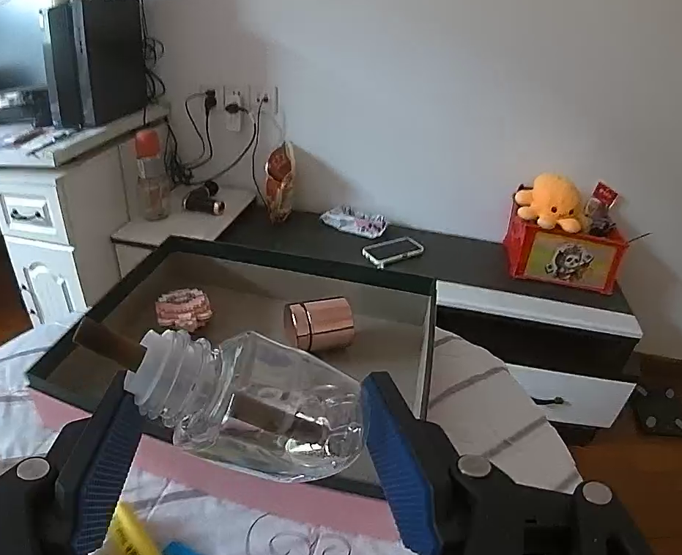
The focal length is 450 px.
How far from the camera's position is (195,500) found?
0.26 meters

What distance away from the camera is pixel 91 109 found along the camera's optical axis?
0.99 meters

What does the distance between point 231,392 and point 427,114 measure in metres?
1.20

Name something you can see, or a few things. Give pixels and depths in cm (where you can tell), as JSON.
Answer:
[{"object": "copper tin", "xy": [321, 322], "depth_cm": 36.8}, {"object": "desk", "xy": [23, 161], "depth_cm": 85.1}, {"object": "pink box", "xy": [258, 484]}, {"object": "clear glass bottle", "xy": [266, 403]}]

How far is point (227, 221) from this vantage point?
120.8cm

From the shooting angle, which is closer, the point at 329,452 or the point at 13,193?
the point at 329,452

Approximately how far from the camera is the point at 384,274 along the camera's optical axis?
1.379 feet

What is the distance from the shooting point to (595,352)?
1055 mm

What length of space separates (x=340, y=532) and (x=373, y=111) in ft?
3.71

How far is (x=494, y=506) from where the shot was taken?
6.7 cm

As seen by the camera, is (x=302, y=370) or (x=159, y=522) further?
(x=159, y=522)

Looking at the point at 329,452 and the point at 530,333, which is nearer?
the point at 329,452

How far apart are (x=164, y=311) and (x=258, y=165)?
1.02 metres

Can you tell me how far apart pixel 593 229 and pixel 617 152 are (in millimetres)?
253

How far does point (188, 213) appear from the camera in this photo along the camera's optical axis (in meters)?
1.24

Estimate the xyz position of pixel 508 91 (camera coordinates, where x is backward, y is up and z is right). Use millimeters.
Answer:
(-1097, 489, 475)

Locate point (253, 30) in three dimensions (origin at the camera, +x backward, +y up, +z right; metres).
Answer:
(-1.131, 0.701, -0.220)

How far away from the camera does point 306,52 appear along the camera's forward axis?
1.14 metres
